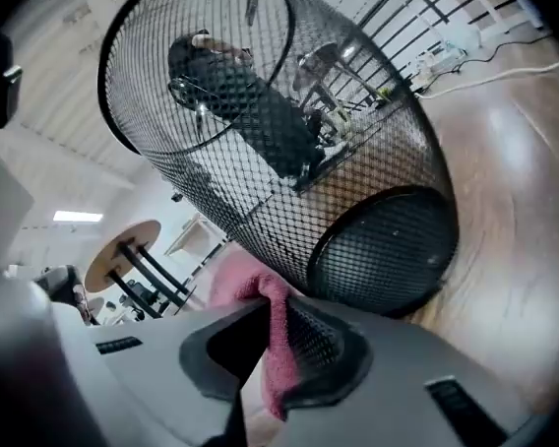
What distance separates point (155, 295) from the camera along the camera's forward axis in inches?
115.90

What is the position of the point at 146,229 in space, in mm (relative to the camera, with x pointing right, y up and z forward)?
(-1256, -63, 1130)

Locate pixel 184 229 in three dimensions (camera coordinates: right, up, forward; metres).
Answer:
(-1.758, -0.121, 2.493)

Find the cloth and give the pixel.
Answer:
[279, 346]

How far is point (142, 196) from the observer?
2945 millimetres

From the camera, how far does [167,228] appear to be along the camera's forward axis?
3207 mm

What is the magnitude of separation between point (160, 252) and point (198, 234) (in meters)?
1.148

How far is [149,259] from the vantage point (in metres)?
1.291

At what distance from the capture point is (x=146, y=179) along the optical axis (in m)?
2.960

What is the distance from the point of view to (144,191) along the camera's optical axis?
116.47 inches

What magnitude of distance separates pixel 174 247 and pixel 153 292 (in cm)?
187.3

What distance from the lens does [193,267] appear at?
334.1 cm

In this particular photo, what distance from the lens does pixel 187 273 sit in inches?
130.23
